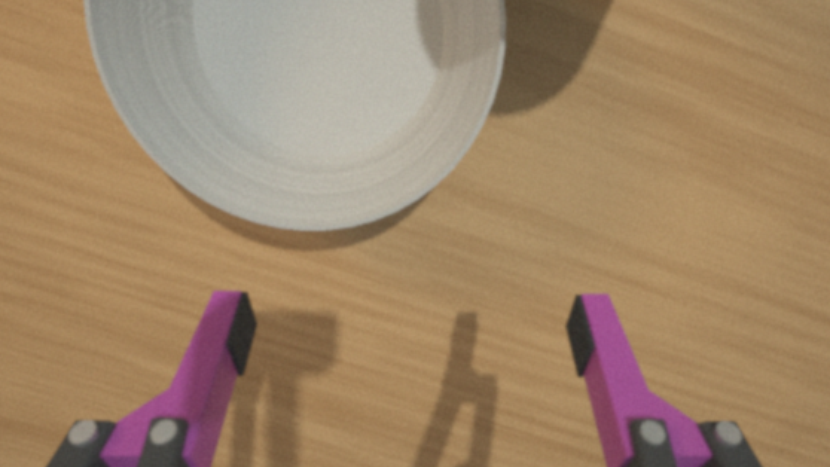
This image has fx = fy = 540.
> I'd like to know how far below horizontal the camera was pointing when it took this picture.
Around 67°.
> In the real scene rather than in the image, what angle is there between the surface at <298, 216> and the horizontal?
Around 67°.
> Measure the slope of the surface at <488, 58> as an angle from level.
Around 67°.
